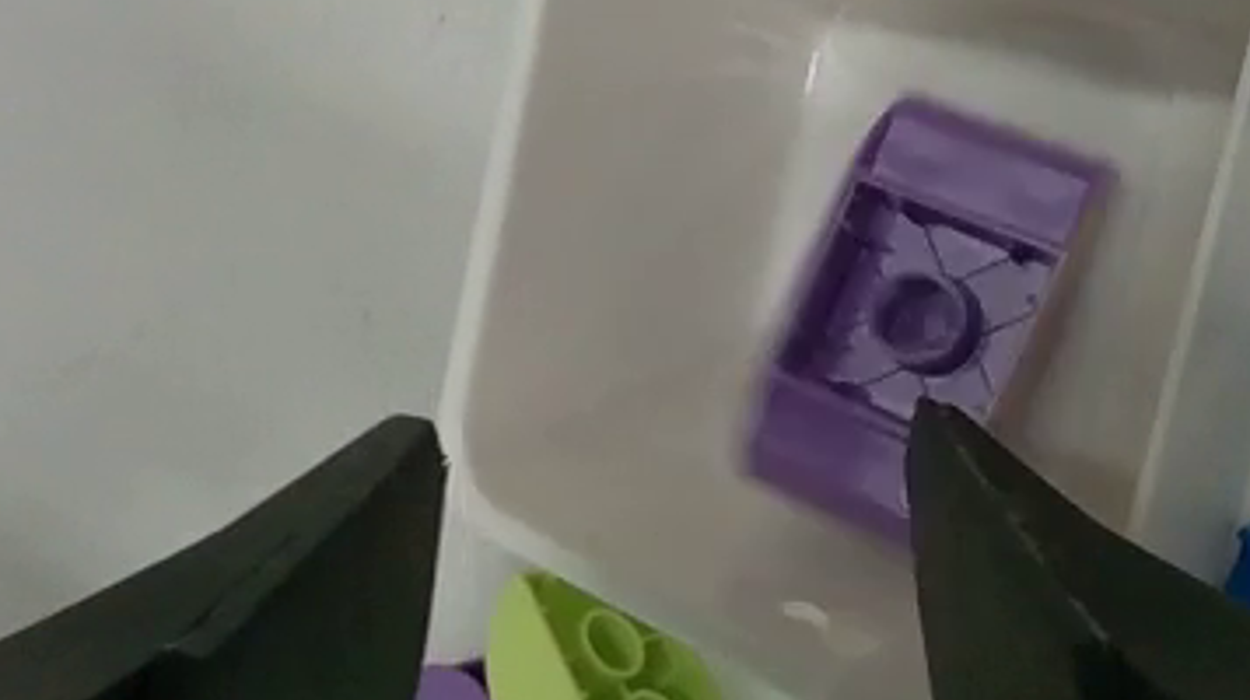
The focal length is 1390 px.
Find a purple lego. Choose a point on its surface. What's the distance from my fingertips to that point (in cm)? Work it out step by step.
Where the fingertips would meet: pixel (672, 441), depth ~ 14.9 cm
Purple lego: pixel (961, 218), depth ~ 18.4 cm
Ahead = object depth - fingertip depth = 18.4 - 14.9 = 3.5 cm
Right of the fingertips ~ 3.7 cm
Down from the fingertips ~ -2.5 cm
Straight-line distance = sqrt(ahead**2 + right**2 + down**2) = sqrt(3.5**2 + 3.7**2 + (-2.5)**2) = 5.7 cm
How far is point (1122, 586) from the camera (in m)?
0.094
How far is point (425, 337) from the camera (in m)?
0.296
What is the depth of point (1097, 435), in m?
0.199
